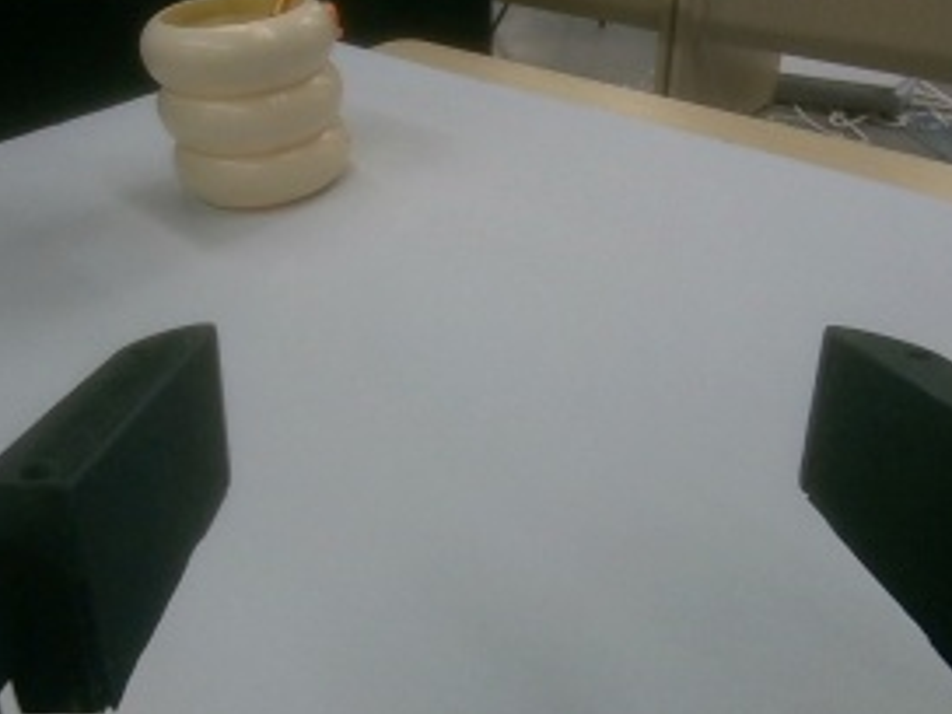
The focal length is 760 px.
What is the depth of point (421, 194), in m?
0.43
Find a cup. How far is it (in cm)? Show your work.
Pixel: (239, 68)
Endpoints: (160, 107), (341, 89)
Size in the image = sqrt((341 - 160)^2 + (107 - 89)^2) = 182 px
True size: about 9.6 cm
Depth = focal length * true size / size in the image = 760 * 9.6 / 182 = 40.1 cm
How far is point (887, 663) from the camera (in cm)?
19.6
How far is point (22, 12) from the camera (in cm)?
87.0
